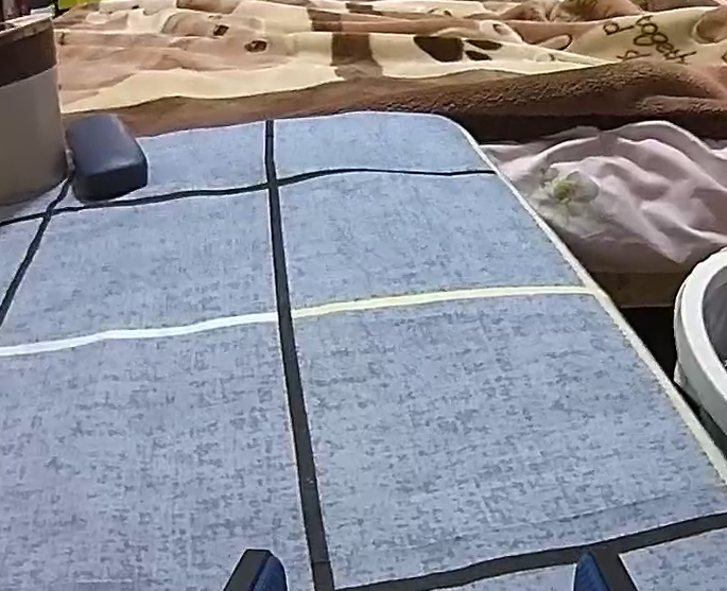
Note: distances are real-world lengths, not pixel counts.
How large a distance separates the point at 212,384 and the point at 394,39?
85.0 centimetres

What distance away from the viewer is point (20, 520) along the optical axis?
214 mm

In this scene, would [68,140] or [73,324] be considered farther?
[68,140]

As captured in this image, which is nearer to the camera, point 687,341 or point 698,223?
point 687,341

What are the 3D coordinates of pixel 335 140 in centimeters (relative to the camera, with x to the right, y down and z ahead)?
(-2.3, -12.4, 51.1)

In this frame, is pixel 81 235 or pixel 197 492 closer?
pixel 197 492

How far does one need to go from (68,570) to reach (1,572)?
1.14 inches

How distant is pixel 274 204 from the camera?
0.420 m

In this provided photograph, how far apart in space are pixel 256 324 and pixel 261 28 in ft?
3.302

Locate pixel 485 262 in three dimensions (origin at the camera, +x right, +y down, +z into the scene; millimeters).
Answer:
(66, -18, 352)

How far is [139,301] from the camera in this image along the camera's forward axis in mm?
326

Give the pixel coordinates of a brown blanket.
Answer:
[497, 64]

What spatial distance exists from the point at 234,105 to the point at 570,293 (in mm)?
554

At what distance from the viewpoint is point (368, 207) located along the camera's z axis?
413 mm

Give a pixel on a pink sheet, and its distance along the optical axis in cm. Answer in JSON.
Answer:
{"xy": [709, 180], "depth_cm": 67.4}

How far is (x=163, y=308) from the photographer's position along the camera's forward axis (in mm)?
324

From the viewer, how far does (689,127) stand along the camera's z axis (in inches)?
28.41

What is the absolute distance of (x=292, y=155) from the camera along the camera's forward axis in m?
0.487

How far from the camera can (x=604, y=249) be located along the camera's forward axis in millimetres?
670
